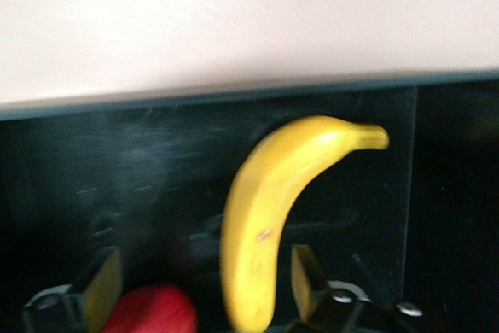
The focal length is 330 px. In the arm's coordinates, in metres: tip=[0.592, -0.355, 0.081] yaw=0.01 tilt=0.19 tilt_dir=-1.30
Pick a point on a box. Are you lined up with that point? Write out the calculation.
Box: pixel (124, 179)
Where the gripper would land: (208, 185)
Gap right in the image: about -0.062 m
Gap up in the image: about 0.007 m
Image right, in the arm's axes = (cos(yaw), sin(yaw)) = (cos(0.01), sin(0.01)) = (1.000, 0.010)
Image up, in the arm's axes = (-sin(yaw), cos(yaw)) = (-0.010, 1.000)
Move = gap right * image right + gap up * image up = -0.062 * (1.000, 0.010) + 0.007 * (-0.010, 1.000) = (-0.062, 0.006) m
Goal = tip + move = (0.592, -0.355) + (-0.062, 0.006) = (0.530, -0.349) m
Length of the move = sqrt((-0.062)^2 + 0.006^2) = 0.062 m
Lined up (within 0.02 m)? 0.062 >= 0.02, so no
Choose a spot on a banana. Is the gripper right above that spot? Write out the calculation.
Banana: pixel (269, 214)
Where the gripper would land: (208, 185)
Gap right in the image: about 0.039 m
Gap up in the image: about -0.007 m
Image right, in the arm's axes = (cos(yaw), sin(yaw)) = (cos(0.01), sin(0.01)) = (1.000, 0.010)
Image up, in the arm's axes = (-sin(yaw), cos(yaw)) = (-0.010, 1.000)
Move = gap right * image right + gap up * image up = 0.039 * (1.000, 0.010) + (-0.007) * (-0.010, 1.000) = (0.039, -0.007) m
Goal = tip + move = (0.592, -0.355) + (0.039, -0.007) = (0.631, -0.362) m
Length of the move = sqrt(0.039^2 + (-0.007)^2) = 0.040 m
Lined up (within 0.02 m)? 0.040 >= 0.02, so no
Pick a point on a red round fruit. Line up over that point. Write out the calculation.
Red round fruit: pixel (152, 312)
Where the gripper would land: (208, 185)
Gap right in the image: about -0.043 m
Gap up in the image: about -0.078 m
Image right, in the arm's axes = (cos(yaw), sin(yaw)) = (cos(0.01), sin(0.01)) = (1.000, 0.010)
Image up, in the arm's axes = (-sin(yaw), cos(yaw)) = (-0.010, 1.000)
Move = gap right * image right + gap up * image up = -0.043 * (1.000, 0.010) + (-0.078) * (-0.010, 1.000) = (-0.042, -0.078) m
Goal = tip + move = (0.592, -0.355) + (-0.042, -0.078) = (0.550, -0.433) m
Length of the move = sqrt((-0.042)^2 + (-0.078)^2) = 0.089 m
Lined up before the move (within 0.02 m)? 0.089 >= 0.02, so no
